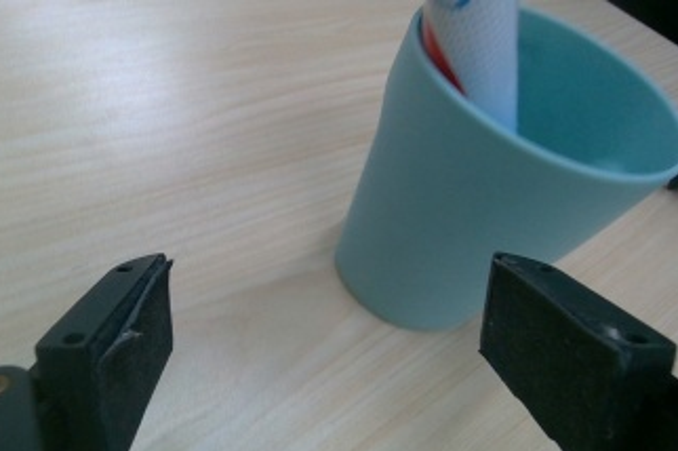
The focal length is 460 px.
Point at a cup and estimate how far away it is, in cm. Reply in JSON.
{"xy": [512, 178], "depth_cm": 11.6}
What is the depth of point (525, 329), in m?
0.08
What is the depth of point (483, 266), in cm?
14.8
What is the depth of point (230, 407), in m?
0.16
